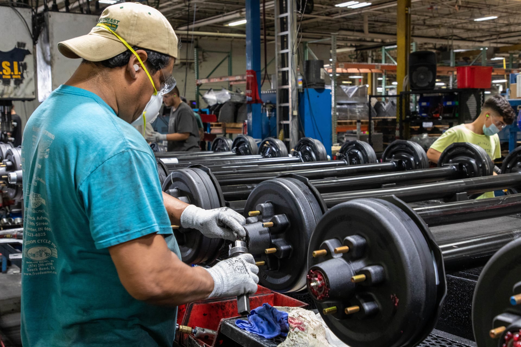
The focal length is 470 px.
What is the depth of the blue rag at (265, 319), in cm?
218.9
